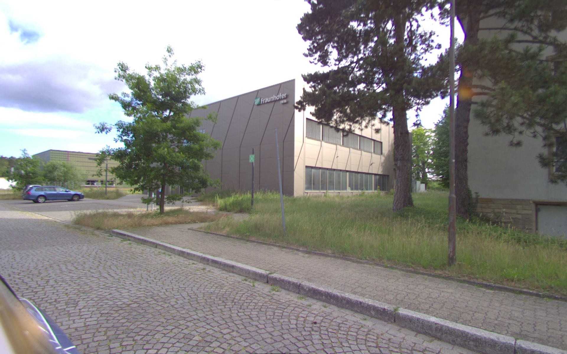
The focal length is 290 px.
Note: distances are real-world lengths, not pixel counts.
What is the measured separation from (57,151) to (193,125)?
284 ft

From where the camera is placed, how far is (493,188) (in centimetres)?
1512

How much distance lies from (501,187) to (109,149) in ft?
60.6

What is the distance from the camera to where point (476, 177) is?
612 inches

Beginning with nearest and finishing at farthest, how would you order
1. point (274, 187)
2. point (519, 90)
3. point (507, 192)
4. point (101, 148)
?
point (519, 90) → point (101, 148) → point (507, 192) → point (274, 187)

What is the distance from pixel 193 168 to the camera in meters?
11.9

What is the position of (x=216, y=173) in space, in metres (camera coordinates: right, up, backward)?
(-6.45, 0.27, -30.40)

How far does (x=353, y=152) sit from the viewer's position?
3158cm

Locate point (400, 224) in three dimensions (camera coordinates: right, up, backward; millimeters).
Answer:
(3928, -1511, -9545)

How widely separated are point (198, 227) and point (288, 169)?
14427mm

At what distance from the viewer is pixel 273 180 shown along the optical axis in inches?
990

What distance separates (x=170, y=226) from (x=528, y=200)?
1621 cm

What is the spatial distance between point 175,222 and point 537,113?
11064 millimetres

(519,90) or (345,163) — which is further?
(345,163)

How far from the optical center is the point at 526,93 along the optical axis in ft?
22.1

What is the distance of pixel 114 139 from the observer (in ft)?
40.6

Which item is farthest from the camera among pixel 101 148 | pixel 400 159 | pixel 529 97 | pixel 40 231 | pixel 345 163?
pixel 345 163

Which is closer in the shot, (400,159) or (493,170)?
(400,159)

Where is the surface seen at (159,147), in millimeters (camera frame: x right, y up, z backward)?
(-4680, 1089, -11485)

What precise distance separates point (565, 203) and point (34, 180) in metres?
46.1

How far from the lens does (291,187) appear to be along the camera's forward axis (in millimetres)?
23791

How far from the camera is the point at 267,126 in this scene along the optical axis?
1018 inches
